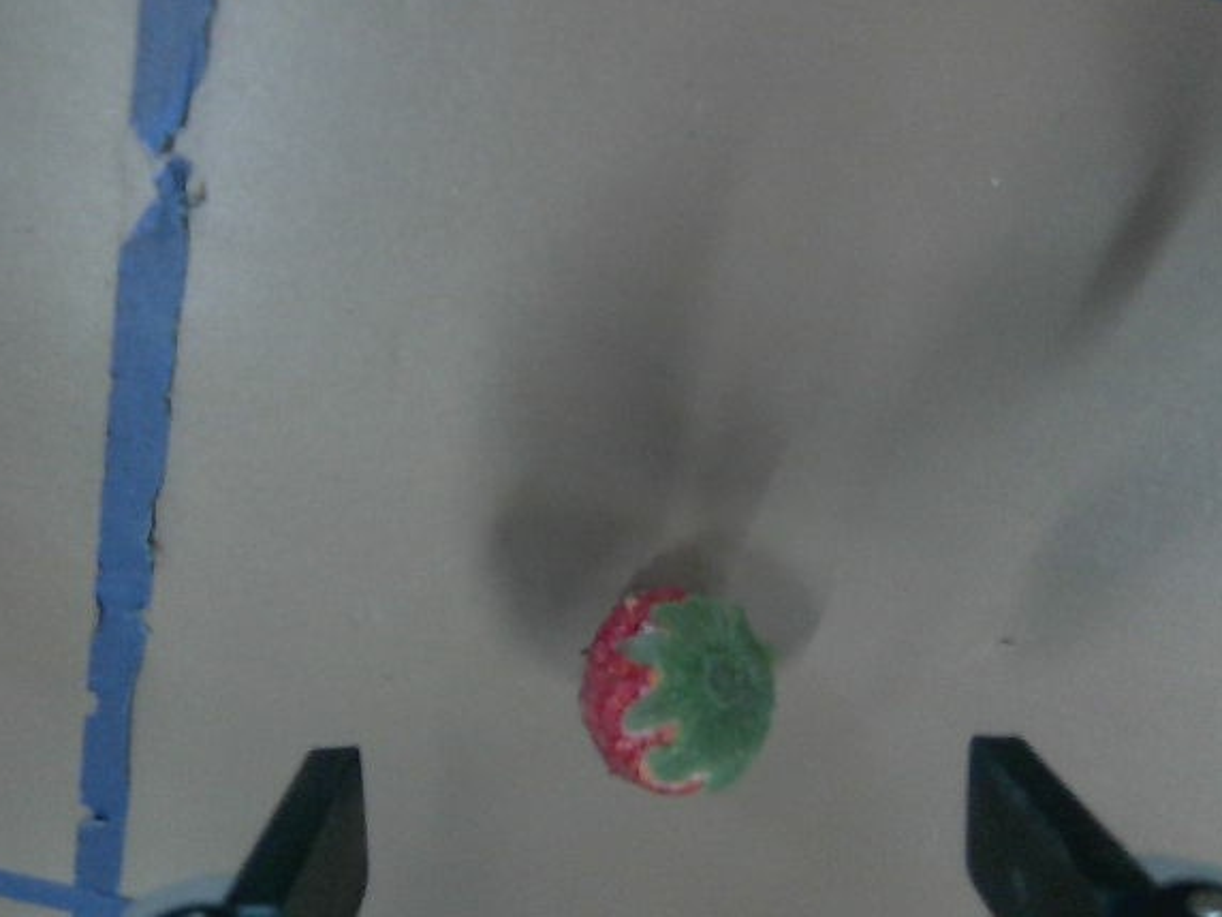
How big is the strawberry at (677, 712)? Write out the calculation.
Real size: about 3.1 cm
Opposite edges: (677, 588), (677, 794)
Size in the image = 794 - 588 = 206 px
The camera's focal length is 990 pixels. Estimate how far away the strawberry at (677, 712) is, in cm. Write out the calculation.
Distance from the camera = focal length * real size / size in the image = 990 * 3.1 / 206 = 14.9 cm
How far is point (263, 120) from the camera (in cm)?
13.4
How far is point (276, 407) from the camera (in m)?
0.156
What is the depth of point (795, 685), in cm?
18.0
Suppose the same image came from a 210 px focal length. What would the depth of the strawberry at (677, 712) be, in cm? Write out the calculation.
Distance from the camera = focal length * real size / size in the image = 210 * 3.1 / 206 = 3.2 cm
